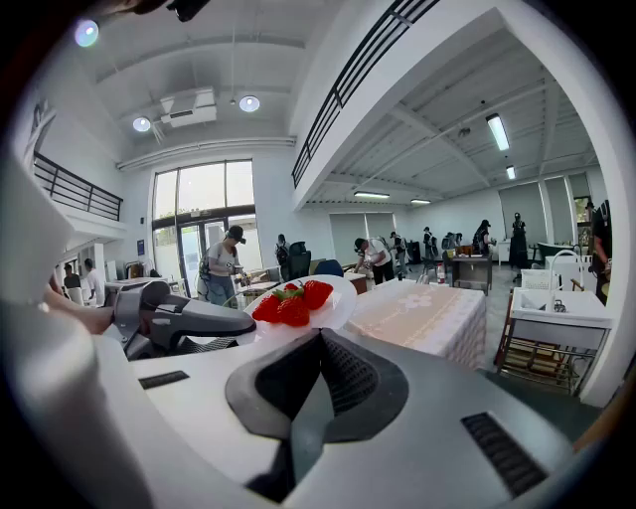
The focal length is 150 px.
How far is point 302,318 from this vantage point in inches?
5.36

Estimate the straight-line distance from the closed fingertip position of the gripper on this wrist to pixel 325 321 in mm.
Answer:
27

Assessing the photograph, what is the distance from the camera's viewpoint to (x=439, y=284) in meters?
1.22

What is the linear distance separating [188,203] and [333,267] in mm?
4894

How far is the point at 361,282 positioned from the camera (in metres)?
2.41

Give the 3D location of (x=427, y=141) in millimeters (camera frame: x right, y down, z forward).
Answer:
(1674, -1791, 1712)

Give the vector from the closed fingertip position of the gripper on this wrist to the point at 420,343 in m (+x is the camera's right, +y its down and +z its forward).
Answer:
(0.327, 0.227, 0.281)

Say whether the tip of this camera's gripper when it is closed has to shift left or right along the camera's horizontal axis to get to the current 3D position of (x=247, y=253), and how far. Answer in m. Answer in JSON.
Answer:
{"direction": "left", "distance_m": 2.266}

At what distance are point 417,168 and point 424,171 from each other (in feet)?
1.04

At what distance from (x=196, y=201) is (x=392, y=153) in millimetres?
5386

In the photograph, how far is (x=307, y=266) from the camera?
2.22 m

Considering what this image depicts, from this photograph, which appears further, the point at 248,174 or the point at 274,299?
the point at 248,174

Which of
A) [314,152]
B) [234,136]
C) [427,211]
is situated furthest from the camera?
[427,211]

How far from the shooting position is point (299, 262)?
6.725 feet

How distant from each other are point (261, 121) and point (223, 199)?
2.70 m

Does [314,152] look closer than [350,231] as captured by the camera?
Yes

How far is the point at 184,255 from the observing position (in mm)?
3691

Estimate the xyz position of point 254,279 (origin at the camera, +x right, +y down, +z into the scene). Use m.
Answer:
(-1.713, 0.623, 3.688)

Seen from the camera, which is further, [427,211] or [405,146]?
[427,211]

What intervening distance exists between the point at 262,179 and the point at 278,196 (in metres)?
0.76

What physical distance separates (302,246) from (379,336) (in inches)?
67.36

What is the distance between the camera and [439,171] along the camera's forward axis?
2914 mm

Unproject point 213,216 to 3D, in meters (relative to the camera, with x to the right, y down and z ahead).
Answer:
(-3.315, -1.222, 3.965)

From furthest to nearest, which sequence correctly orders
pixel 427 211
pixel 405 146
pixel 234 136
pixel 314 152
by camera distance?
pixel 427 211, pixel 234 136, pixel 314 152, pixel 405 146

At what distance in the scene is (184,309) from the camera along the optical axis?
11.1 centimetres

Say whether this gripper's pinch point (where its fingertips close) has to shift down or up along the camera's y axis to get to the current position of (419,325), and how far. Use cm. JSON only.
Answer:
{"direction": "down", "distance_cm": 21.5}

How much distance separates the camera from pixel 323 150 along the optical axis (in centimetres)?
221.7
